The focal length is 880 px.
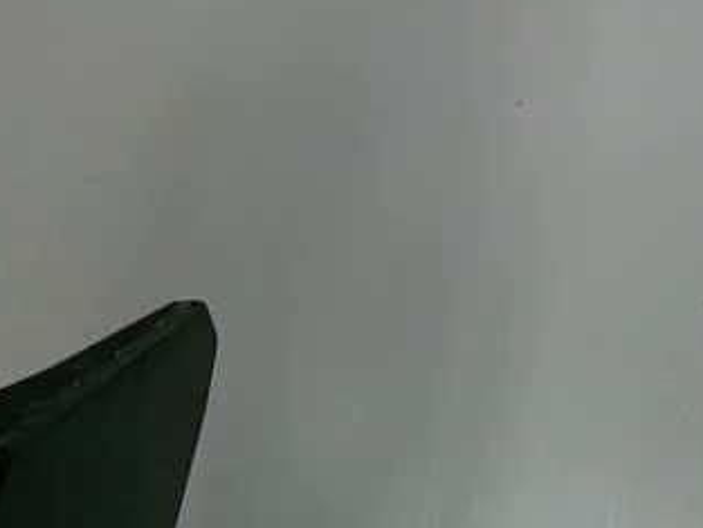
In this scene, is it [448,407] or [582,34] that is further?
[582,34]

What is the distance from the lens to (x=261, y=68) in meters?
0.416

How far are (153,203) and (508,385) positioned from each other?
17.8cm

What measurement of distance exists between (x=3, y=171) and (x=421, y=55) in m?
0.196

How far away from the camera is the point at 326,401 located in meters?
0.388

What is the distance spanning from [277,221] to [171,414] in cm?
26.9

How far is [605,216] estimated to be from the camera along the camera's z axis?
0.415 m

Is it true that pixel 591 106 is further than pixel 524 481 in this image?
Yes

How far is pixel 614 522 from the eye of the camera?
0.386m

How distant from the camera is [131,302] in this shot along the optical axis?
15.38 inches

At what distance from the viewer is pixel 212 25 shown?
41.9cm

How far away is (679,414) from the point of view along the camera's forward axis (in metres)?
0.398

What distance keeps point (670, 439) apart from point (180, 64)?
0.938 ft

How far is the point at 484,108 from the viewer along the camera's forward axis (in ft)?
1.382

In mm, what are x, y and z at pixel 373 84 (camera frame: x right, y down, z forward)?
(11, -86, 419)

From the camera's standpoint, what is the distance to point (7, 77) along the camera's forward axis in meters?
0.406

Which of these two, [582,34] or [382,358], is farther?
[582,34]

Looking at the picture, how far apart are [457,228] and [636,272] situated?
9.0cm

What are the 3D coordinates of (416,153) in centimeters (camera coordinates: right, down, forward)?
(3.1, -5.2, 41.4)

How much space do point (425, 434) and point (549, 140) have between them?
15.3 centimetres

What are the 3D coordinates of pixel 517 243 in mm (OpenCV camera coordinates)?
(79, -10, 409)
